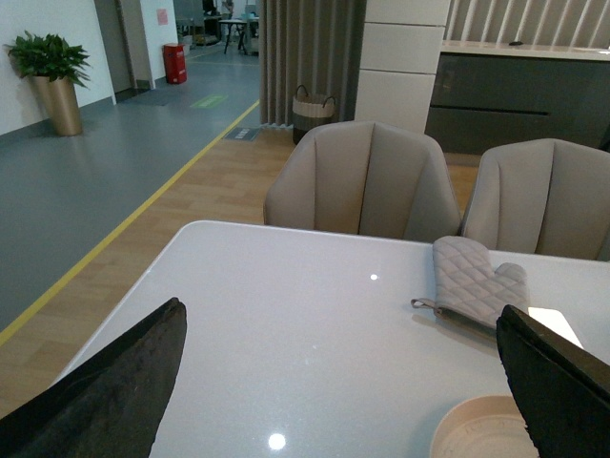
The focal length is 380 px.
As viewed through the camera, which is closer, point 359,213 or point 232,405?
point 232,405

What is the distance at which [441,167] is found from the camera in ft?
2.719

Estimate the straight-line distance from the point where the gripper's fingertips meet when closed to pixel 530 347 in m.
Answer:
0.045

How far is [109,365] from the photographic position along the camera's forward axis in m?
0.072

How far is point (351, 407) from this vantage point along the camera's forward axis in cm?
45.1

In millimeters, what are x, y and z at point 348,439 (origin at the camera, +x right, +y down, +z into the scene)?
(48, 226, 416)

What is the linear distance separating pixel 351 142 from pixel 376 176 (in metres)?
0.098

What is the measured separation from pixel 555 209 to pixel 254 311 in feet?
2.383

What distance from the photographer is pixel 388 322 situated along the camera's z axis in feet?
1.901

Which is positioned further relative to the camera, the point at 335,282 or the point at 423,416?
the point at 335,282

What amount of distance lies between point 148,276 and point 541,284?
69.9 cm

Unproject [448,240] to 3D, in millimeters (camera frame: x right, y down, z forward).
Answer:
(282, 13, 745)

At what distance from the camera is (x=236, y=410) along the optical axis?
0.443 metres

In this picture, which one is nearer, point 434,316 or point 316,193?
point 434,316

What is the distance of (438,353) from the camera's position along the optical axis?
52.8 centimetres

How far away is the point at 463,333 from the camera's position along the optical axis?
1.840 feet

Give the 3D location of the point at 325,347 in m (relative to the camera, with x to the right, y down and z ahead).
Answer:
(0.029, 0.159, 0.534)

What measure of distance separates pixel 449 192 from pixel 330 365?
1.657 ft

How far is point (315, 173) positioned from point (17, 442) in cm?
86.0

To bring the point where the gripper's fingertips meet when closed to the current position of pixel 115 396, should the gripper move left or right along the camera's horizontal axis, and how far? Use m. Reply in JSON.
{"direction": "left", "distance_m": 0.043}

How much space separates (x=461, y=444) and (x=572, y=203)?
684 mm

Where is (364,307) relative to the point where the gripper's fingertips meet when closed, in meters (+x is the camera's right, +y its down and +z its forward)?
(0.087, 0.096, 0.508)

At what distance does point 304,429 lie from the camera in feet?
1.396

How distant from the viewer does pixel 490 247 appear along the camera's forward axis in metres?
0.859

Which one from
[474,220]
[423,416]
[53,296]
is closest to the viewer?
[423,416]

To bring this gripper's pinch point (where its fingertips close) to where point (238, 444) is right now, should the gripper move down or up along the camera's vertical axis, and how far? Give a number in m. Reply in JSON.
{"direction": "down", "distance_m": 0.205}

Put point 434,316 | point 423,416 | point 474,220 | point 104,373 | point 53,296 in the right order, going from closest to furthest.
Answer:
point 104,373 < point 423,416 < point 434,316 < point 474,220 < point 53,296
